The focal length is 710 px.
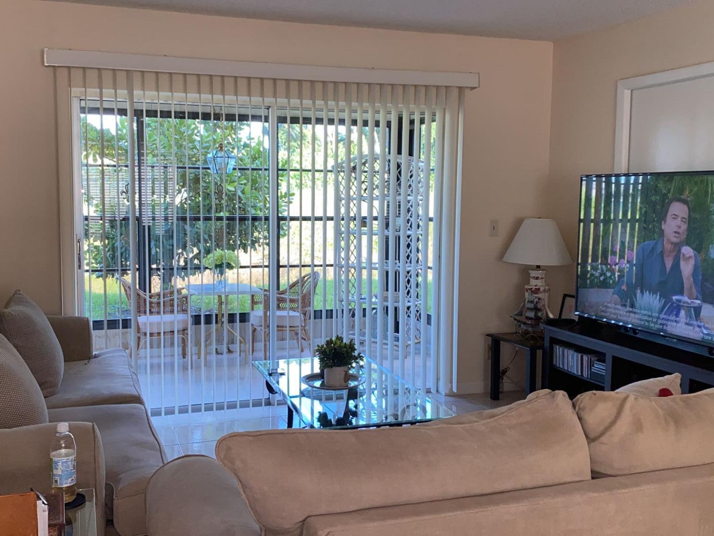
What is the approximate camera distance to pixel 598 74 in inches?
181

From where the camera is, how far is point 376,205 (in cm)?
470

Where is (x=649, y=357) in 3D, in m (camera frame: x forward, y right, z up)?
(3.68, 1.49, -0.45)

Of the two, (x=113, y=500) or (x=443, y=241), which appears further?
(x=443, y=241)

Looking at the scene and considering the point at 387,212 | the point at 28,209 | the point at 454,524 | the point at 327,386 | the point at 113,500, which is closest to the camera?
the point at 454,524

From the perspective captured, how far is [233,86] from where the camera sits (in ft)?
14.1

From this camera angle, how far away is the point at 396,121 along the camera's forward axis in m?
4.66

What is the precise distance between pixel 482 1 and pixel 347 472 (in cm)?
326

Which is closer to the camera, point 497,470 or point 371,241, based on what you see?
point 497,470

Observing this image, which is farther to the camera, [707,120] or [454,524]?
[707,120]

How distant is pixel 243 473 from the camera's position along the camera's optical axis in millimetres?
1280

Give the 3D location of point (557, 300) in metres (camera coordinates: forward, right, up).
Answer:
(5.03, 1.40, -0.23)

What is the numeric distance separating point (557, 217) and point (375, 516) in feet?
13.2

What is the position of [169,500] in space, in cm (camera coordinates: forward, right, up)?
(165, -44, -54)

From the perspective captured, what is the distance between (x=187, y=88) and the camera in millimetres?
4219

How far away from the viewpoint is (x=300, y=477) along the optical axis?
128cm

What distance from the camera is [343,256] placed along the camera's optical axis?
4.67 meters

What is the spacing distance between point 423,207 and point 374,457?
3.56 meters

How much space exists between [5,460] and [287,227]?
271 cm

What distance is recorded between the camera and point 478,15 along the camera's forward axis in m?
4.23

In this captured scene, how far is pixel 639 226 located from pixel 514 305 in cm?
134

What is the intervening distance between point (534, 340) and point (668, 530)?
331 centimetres

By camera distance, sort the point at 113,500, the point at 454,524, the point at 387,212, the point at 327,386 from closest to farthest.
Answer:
the point at 454,524 → the point at 113,500 → the point at 327,386 → the point at 387,212
